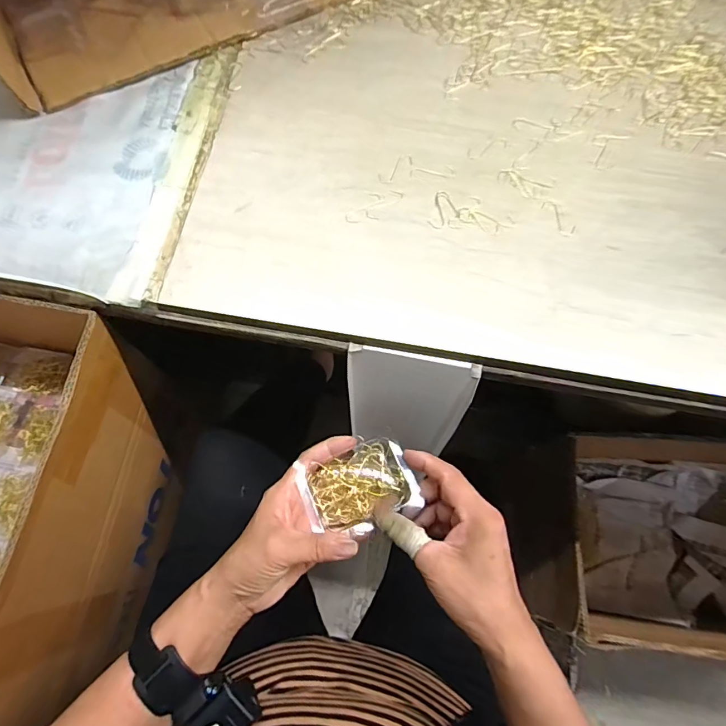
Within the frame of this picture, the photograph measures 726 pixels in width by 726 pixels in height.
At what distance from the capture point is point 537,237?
44.2 centimetres

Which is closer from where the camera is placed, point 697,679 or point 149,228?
point 149,228

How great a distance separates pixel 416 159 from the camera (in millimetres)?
466

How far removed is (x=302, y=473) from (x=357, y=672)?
8.03 inches

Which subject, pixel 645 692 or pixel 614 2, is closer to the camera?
pixel 614 2

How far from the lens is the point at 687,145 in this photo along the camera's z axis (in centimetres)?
48.9

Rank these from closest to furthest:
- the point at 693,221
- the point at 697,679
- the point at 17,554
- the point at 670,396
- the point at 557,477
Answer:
the point at 17,554 → the point at 670,396 → the point at 693,221 → the point at 557,477 → the point at 697,679

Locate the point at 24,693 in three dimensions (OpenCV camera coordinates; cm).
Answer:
(-31.0, 30.2, 36.9)

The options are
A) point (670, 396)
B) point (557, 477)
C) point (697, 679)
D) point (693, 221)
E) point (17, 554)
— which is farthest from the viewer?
point (697, 679)

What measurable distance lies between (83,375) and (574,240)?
480mm

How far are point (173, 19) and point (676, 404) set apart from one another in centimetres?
67.2

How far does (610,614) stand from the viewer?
980 millimetres

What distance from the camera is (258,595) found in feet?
1.07

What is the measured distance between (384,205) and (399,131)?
94 millimetres

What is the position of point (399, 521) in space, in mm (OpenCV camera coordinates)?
(26, 119, 332)

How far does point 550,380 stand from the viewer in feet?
1.34

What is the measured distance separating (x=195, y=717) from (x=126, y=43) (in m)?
0.67

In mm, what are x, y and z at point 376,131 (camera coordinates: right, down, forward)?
(12, -241, 477)

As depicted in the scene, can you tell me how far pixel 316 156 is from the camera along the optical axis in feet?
1.51

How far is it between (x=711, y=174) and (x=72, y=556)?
0.74m

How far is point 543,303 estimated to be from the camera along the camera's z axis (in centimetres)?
41.5

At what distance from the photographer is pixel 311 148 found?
18.19 inches

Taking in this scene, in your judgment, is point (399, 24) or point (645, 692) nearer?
point (399, 24)
